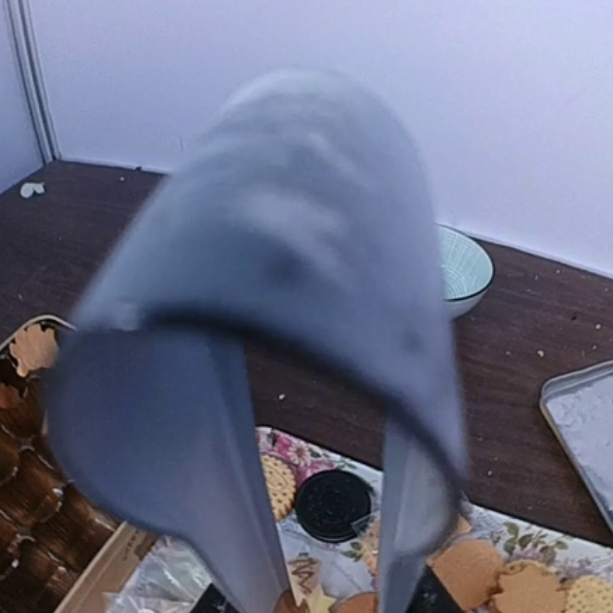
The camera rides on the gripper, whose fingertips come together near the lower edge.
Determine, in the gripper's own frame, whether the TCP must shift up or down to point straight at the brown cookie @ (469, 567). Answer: Down.
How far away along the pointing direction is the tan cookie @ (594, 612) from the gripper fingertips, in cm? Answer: 6.3 cm.
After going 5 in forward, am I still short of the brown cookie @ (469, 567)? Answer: Nope.
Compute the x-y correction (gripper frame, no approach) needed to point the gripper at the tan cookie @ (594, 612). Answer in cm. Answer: 15.6 cm to the right, 14.5 cm down.
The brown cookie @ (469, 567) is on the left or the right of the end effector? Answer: Right.
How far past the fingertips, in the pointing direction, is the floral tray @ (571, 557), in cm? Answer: 10.5 cm.
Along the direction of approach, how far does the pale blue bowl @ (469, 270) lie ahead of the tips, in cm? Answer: 32.6 cm.
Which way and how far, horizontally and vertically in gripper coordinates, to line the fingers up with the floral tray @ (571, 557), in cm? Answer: 15.6 cm to the right, 14.1 cm down.
